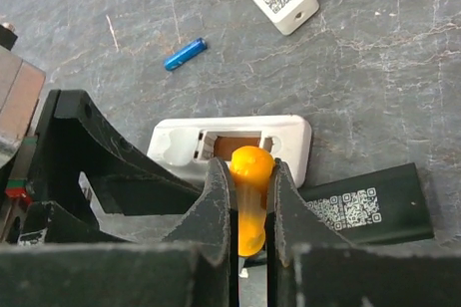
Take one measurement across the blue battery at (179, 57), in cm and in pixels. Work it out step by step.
Actual size ≈ 4.3 cm
Endpoints: (164, 67), (204, 42)
Size in pixels = √((204 - 164)² + (67 - 42)²) = 47 px
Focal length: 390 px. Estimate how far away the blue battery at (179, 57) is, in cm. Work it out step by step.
Distance from the camera = focal length × actual size / size in pixels = 390 × 4.3 / 47 = 35.7 cm
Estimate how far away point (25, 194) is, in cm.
16.3
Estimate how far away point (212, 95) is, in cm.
31.5
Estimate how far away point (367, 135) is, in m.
0.236
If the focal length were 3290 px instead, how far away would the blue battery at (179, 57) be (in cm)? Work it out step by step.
Distance from the camera = focal length × actual size / size in pixels = 3290 × 4.3 / 47 = 301.0 cm
